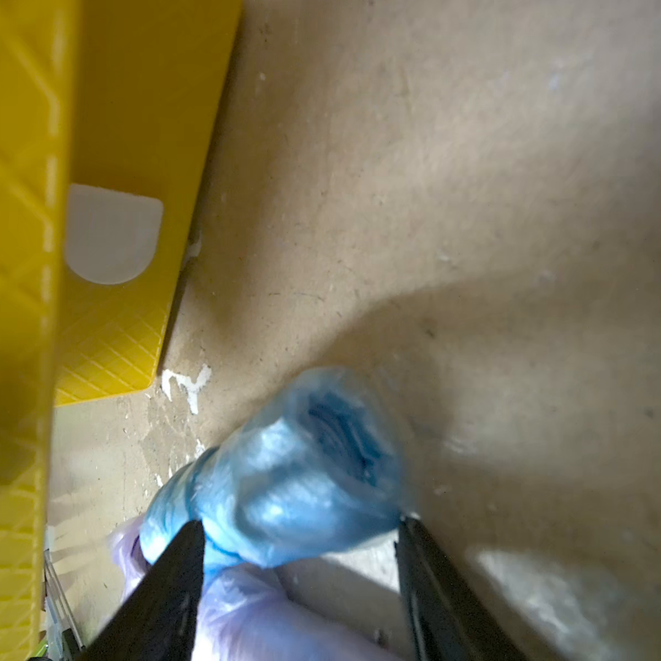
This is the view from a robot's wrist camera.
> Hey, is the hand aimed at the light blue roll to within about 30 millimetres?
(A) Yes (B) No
A
